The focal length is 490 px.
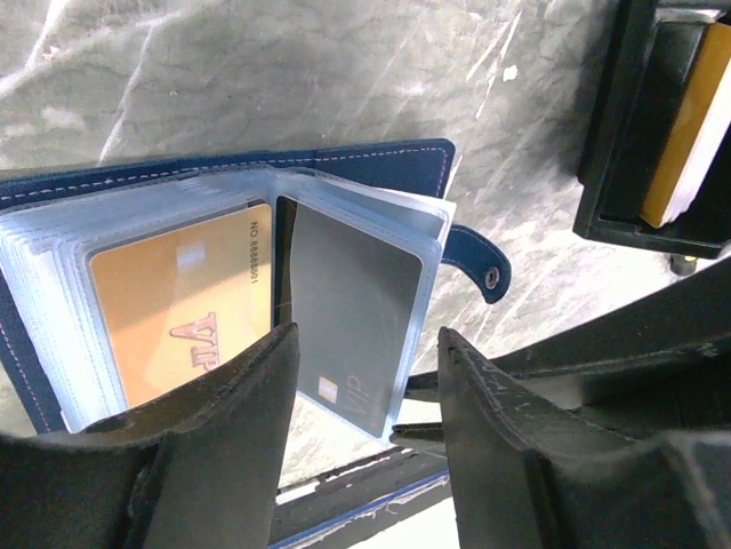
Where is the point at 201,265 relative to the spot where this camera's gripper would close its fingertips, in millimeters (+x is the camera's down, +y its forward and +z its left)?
(-21, 1, 50)

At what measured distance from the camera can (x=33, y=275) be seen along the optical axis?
0.13m

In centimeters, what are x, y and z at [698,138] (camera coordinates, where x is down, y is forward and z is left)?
(-5.5, 19.3, -13.6)

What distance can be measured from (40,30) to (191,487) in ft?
0.36

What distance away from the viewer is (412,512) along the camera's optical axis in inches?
17.53

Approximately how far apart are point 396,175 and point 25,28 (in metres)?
0.12

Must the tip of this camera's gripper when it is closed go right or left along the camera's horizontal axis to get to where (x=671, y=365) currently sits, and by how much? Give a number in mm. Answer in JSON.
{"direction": "right", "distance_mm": 85}

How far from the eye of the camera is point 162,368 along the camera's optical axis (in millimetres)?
163

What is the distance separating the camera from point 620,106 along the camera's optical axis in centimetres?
19.8

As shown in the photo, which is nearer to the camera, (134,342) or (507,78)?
(134,342)

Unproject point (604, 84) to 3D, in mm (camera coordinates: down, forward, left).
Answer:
(-88, 223, -111)

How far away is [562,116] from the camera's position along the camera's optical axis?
0.754 ft

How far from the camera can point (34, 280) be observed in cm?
12.8

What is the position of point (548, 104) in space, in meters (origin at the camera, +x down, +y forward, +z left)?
(-0.077, 0.220, -0.083)

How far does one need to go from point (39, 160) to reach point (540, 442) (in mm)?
136

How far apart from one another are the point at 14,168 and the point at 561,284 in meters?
0.31

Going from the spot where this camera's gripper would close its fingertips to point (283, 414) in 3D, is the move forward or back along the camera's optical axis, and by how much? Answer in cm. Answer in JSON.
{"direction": "back", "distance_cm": 2.1}

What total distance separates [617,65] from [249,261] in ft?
0.54

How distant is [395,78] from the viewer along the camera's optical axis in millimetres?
171

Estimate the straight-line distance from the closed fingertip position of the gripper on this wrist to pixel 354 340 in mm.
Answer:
26

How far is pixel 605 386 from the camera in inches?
5.92

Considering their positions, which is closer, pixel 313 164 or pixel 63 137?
pixel 63 137

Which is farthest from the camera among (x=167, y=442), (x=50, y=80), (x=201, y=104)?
(x=201, y=104)

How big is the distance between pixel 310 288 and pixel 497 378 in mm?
90

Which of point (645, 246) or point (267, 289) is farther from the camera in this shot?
point (645, 246)

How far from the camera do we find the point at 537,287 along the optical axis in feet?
1.05

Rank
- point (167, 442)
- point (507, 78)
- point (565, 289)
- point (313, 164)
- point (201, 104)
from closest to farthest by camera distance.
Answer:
1. point (167, 442)
2. point (201, 104)
3. point (313, 164)
4. point (507, 78)
5. point (565, 289)
